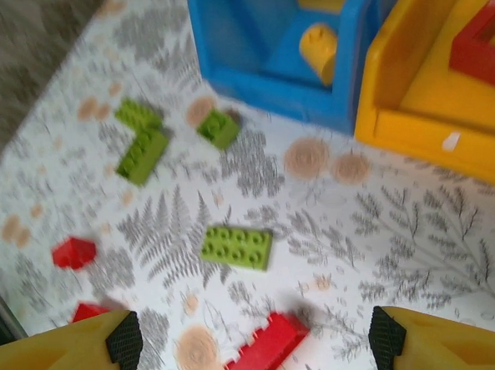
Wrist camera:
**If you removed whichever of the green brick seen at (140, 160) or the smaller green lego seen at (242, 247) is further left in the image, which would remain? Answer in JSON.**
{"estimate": "the smaller green lego"}

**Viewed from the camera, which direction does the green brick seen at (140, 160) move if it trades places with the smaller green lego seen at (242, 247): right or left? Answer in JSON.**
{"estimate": "right"}

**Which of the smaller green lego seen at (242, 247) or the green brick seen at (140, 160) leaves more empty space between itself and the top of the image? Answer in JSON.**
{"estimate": "the smaller green lego"}

